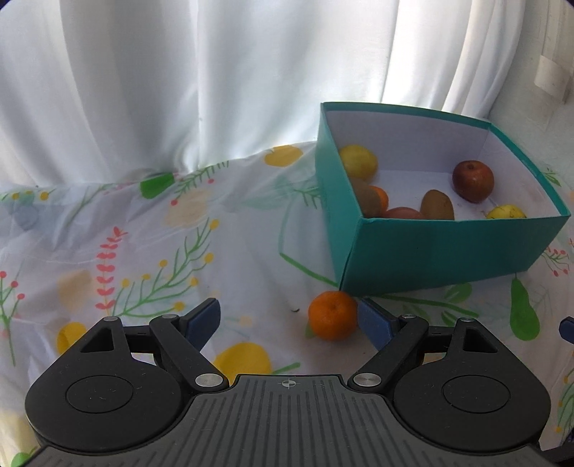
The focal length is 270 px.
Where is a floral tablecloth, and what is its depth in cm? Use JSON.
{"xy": [143, 251], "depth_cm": 28.9}
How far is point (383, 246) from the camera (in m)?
0.19
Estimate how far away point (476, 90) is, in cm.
45.1
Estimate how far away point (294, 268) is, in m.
0.27
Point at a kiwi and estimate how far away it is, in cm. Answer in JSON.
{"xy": [437, 205], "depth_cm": 27.8}
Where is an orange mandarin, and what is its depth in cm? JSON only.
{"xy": [332, 315], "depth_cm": 20.6}
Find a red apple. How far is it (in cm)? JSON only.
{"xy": [473, 180], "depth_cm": 30.2}
